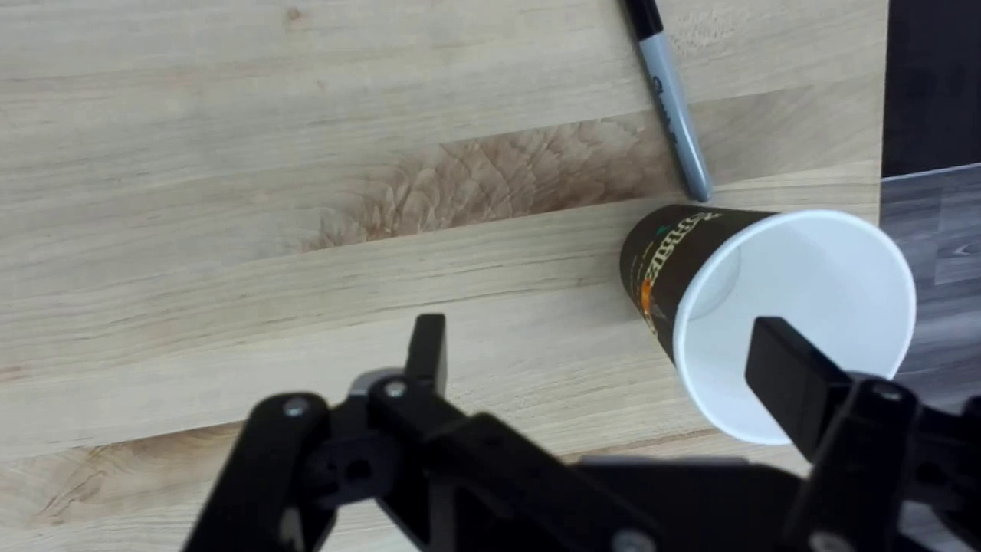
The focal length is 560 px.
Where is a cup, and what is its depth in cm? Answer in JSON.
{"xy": [737, 284], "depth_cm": 28.8}
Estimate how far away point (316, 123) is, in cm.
26.9
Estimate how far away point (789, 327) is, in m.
0.15
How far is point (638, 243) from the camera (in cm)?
27.6
